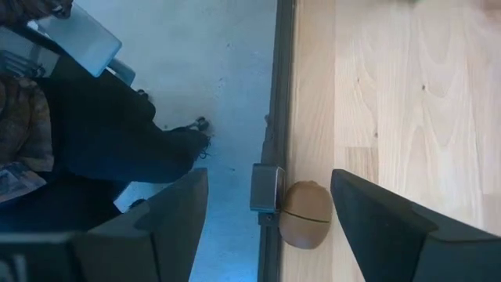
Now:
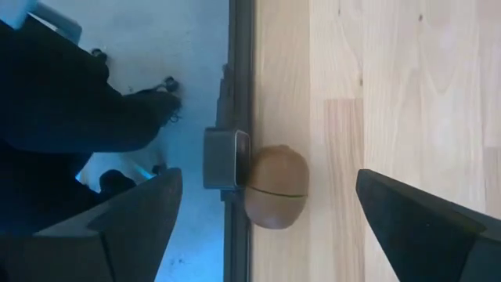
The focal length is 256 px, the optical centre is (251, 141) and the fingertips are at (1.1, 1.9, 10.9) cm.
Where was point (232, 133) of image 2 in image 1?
[274, 168]
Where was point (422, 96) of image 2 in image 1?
[427, 149]
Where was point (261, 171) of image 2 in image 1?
[294, 200]
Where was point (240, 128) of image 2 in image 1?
[279, 165]
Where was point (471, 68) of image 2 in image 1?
[467, 128]
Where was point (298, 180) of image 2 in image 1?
[323, 209]
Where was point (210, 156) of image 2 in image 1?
[256, 185]
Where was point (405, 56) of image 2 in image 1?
[412, 115]
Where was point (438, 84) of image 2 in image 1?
[440, 139]
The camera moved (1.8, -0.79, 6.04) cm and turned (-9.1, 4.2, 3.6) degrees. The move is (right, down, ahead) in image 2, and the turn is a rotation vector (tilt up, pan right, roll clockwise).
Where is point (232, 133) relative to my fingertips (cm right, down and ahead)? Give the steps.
In image 1: (274, 168)
Lens distortion: small
Corrected for the turn = (274, 168) rotated by (9.1, -4.2, -3.6) degrees = (255, 126)
Shift in x = 255 - 232 = 23 px
Pixels from centre = 255 - 251 = 4 px
Depth = (focal length × move right - pixels from centre × move ahead) / shift = (256 × 1.8 - 4 × 6.04) / 23 = (460.8 - 24.16) / 23 = 436.64 / 23 = 19.0 cm
Right of the camera = (x - centre x) × depth / focal length = (232 - 251) × 19.0 / 256 = -1.4 cm
Down from the camera = (y - centre y) × depth / focal length = (133 - 141) × 19.0 / 256 = -0.6 cm
Offset = (right, down, depth) - fingertips = (-1.4, -0.6, 19.0) - (1.1, 1.9, 10.9) = (-2.5, -2.5, 8.1) cm
Would the fingertips close on that exact spot? no
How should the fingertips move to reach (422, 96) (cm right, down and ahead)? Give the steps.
In image 1: (427, 149)
Lens distortion: small
Corrected for the turn = (427, 149) rotated by (9.1, -4.2, -3.6) degrees = (401, 99)
Shift in x = 401 - 422 = -21 px
Pixels from centre = 401 - 251 = 150 px
Depth = (focal length × move right - pixels from centre × move ahead) / shift = (256 × 1.8 - 150 × 6.04) / (-21) = (460.8 - 906) / (-21) = -445.2 / (-21) = 21.2 cm
Right of the camera ≈ 14.4 cm
Down from the camera ≈ -3.8 cm
Offset = (right, down, depth) - fingertips = (14.4, -3.8, 21.2) - (1.1, 1.9, 10.9) = (13.3, -5.7, 10.3) cm
Would the fingertips close on that exact spot? no
